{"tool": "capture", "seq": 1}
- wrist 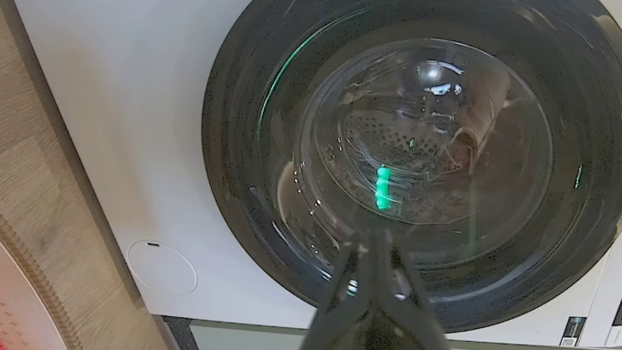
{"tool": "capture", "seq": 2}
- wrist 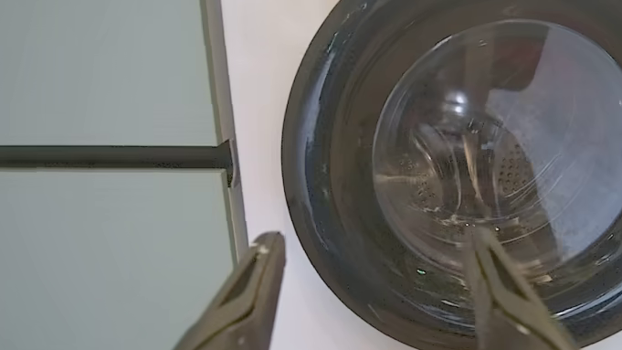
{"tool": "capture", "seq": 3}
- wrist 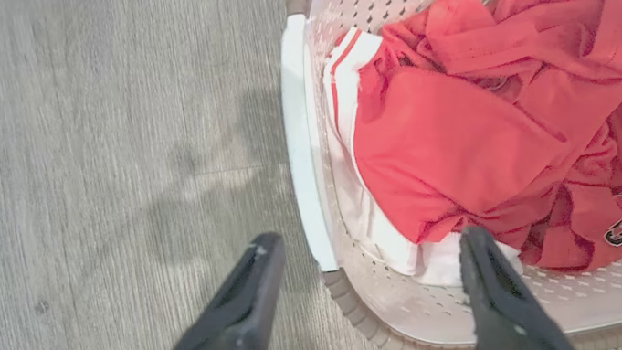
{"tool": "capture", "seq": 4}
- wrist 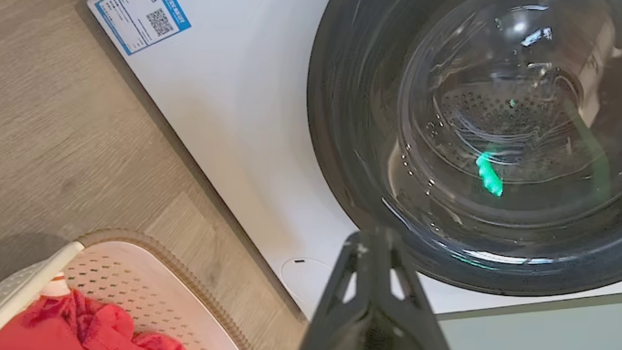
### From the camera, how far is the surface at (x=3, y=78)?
52.4 cm

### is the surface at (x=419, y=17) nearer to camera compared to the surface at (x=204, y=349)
yes

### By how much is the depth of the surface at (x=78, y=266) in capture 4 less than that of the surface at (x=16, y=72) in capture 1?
13.4 cm

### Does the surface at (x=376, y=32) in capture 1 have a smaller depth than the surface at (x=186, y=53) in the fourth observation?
yes

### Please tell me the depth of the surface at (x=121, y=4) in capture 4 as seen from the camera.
57.7 cm

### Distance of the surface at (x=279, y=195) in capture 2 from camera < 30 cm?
no

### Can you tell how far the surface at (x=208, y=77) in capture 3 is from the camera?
37.5 cm

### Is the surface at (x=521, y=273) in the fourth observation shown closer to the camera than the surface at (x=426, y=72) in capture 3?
no

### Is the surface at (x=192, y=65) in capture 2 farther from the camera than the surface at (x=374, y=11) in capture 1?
yes

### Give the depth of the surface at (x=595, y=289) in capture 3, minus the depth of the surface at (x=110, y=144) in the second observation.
-29.8 cm

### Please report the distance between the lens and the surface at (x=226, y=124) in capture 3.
37.3 cm

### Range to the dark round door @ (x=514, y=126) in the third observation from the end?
47.9 cm

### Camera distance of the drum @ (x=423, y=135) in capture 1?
51.3 cm

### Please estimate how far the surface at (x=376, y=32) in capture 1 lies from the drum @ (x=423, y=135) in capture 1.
13.4 cm

